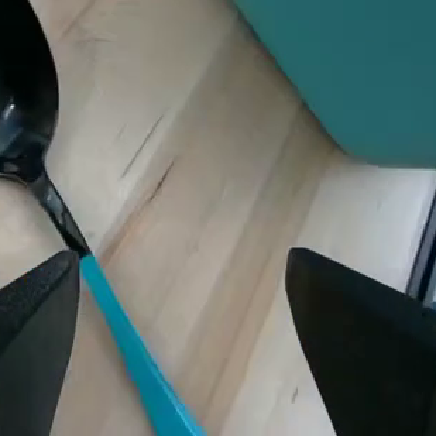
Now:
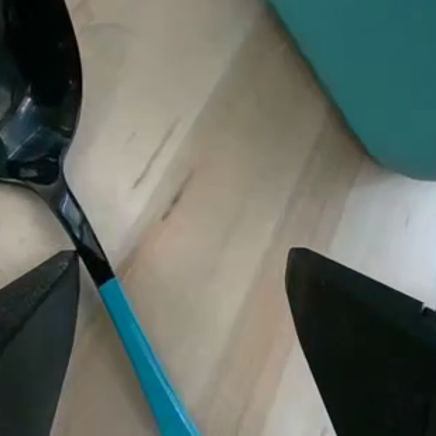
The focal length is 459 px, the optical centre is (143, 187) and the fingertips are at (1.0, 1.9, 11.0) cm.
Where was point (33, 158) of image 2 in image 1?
[15, 155]
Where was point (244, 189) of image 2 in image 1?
[222, 177]
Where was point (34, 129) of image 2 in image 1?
[16, 130]
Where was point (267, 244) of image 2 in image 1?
[242, 228]
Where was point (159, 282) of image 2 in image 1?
[142, 261]
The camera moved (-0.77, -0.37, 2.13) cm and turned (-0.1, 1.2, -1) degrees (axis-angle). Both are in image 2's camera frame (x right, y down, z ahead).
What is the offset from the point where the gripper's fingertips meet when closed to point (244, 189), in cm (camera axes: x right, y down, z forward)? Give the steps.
Same point in image 1: (222, 177)
Lens distortion: small
Without the rotation = (222, 177) rotated by (0.1, -1.2, 1) degrees = (212, 178)
Parallax in x = 212 - 244 = -32 px
Pixels from centre = 212 - 143 = 69 px
Depth = (focal length × move right - pixels from centre × move ahead) / parallax = (459 × (-0.77) - 69 × 2.13) / (-32) = (-353.43 - 146.97) / (-32) = -500.4 / (-32) = 15.6 cm
Right of the camera = (x - centre x) × depth / focal length = (244 - 143) × 15.6 / 459 = 3.4 cm
Down from the camera = (y - centre y) × depth / focal length = (189 - 187) × 15.6 / 459 = 0.1 cm
From the fingertips = (right, down, depth) - fingertips = (3.4, 0.1, 15.6) - (1.0, 1.9, 11.0) = (2.4, -1.8, 4.6) cm
Between the fingers? no
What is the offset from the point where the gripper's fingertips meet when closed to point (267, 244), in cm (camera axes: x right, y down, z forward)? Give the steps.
Same point in image 1: (242, 228)
Lens distortion: small
Without the rotation = (242, 228) rotated by (0.1, -1.2, 1) degrees = (231, 229)
Parallax in x = 231 - 267 = -36 px
Pixels from centre = 231 - 143 = 88 px
Depth = (focal length × move right - pixels from centre × move ahead) / parallax = (459 × (-0.77) - 88 × 2.13) / (-36) = (-353.43 - 187.44) / (-36) = -540.87 / (-36) = 15.0 cm
Right of the camera = (x - centre x) × depth / focal length = (267 - 143) × 15.0 / 459 = 4.1 cm
Down from the camera = (y - centre y) × depth / focal length = (244 - 187) × 15.0 / 459 = 1.9 cm
From the fingertips = (right, down, depth) - fingertips = (4.1, 1.9, 15.0) - (1.0, 1.9, 11.0) = (3.1, 0.0, 4.0) cm
Between the fingers? no
